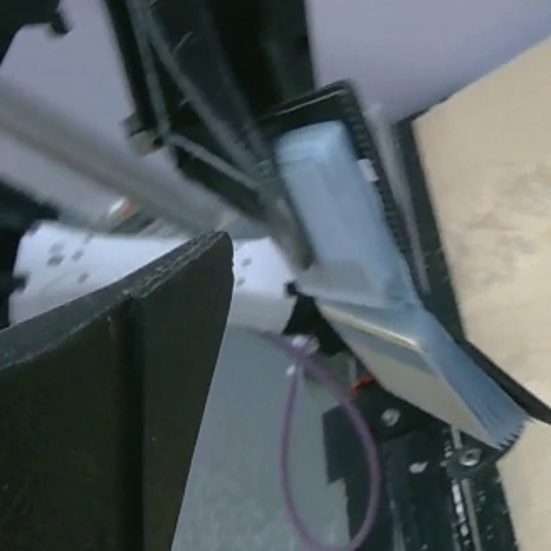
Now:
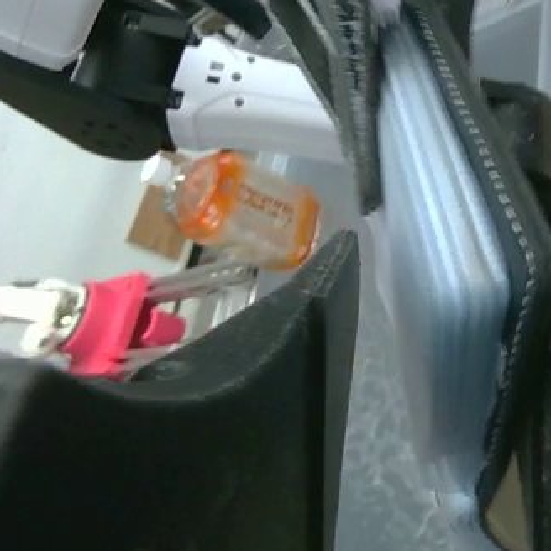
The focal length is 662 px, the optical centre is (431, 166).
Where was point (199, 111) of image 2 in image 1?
[43, 292]
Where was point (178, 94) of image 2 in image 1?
[20, 281]
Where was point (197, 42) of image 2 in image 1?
[34, 231]
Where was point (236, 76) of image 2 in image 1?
[77, 255]
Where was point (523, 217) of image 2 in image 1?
moved
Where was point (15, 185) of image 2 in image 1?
out of view
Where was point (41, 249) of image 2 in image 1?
out of view
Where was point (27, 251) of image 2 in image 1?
out of view
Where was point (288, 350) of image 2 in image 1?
on the gripper
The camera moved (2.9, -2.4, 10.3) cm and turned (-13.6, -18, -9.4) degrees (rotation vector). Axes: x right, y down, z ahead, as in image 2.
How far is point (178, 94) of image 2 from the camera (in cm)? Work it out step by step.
Match in image 1: (20, 281)
Lens distortion: too large to triangulate
Estimated depth ≈ 41.3 cm
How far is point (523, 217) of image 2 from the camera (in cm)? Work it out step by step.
Match in image 1: it moved, so can't triangulate
Estimated depth ≈ 10.2 cm
